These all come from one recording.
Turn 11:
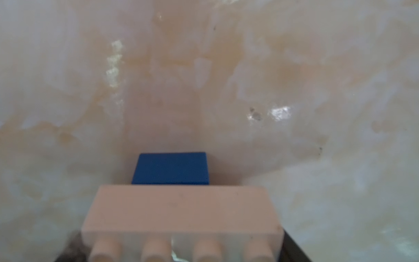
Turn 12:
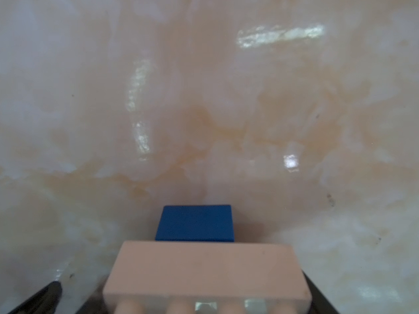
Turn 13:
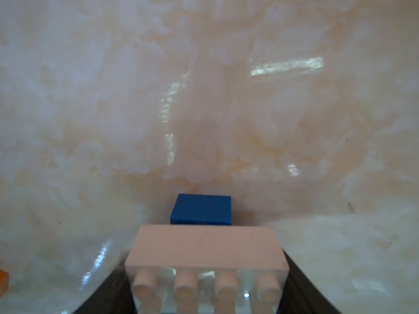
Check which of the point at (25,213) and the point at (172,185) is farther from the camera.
The point at (25,213).
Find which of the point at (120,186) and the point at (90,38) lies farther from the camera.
That would be the point at (120,186).
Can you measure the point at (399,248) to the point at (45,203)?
Looks like 23.0 centimetres.
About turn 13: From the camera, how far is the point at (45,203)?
12.0 centimetres or so.
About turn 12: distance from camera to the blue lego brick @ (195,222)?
Maybe 9.5 centimetres.
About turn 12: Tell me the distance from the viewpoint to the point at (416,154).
9.5 centimetres from the camera.
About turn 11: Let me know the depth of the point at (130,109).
Estimated at 9.8 centimetres.
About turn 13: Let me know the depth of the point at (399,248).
Depth: 11.1 centimetres.
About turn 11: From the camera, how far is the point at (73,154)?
Its depth is about 10.5 centimetres.
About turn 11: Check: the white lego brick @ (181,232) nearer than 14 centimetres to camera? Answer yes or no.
Yes.
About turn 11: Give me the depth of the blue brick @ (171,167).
Close to 10.1 centimetres.
